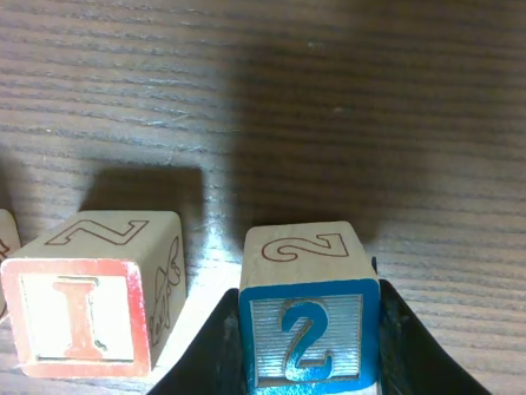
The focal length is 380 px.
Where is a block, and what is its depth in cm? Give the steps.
Pixel: (309, 282)
Edge pixels: (240, 307), (377, 307)
Apparent size = 377 - 240 = 137 px
Physical size ≈ 2.9 cm
Distance = focal length * physical size / apparent size = 380 * 2.9 / 137 = 8.0 cm
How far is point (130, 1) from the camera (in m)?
0.095
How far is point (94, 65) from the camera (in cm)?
9.9
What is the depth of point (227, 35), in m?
0.097
